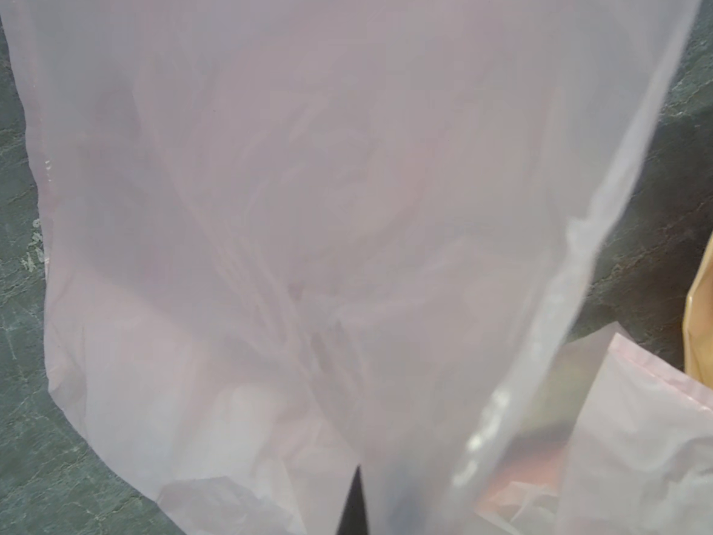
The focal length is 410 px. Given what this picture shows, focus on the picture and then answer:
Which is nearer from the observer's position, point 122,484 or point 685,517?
point 685,517

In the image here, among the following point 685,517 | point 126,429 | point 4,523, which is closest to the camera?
point 685,517

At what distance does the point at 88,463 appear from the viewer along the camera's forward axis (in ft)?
1.056

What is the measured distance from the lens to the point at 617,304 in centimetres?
26.2

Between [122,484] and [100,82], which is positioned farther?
[122,484]

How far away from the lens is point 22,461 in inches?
12.91

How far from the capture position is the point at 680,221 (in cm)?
25.2

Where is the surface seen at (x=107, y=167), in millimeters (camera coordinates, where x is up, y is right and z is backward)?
(65, -171, -288)

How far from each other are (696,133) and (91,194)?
1.317ft

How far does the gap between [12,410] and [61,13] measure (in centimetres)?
27.1

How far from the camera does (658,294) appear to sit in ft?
0.848

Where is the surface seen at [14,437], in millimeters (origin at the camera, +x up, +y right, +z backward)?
(-121, -260, -326)

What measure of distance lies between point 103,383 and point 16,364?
0.091m

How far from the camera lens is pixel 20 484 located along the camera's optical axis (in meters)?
0.331

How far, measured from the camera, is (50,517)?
1.086ft

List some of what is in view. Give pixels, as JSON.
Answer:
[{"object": "bag", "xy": [320, 179]}]

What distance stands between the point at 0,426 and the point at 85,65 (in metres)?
0.260

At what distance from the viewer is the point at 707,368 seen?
0.750 feet
